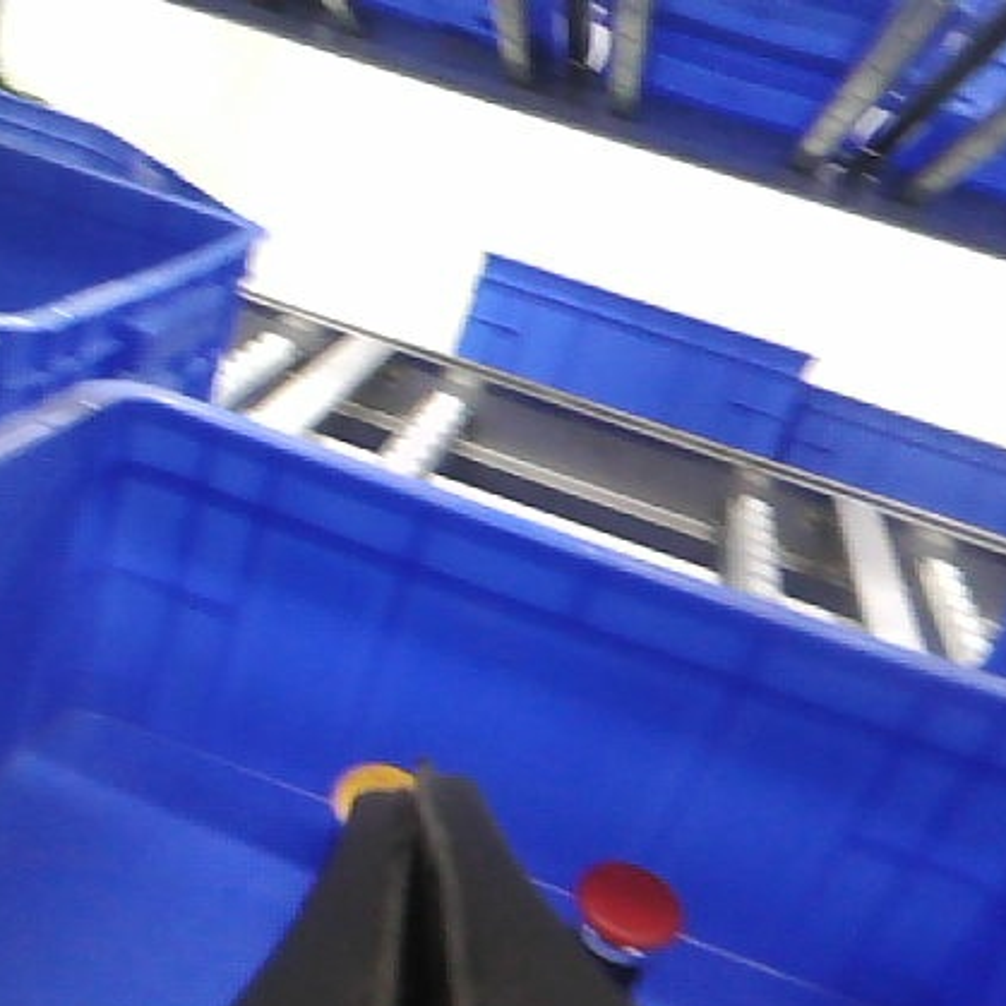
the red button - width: 1.5 inches
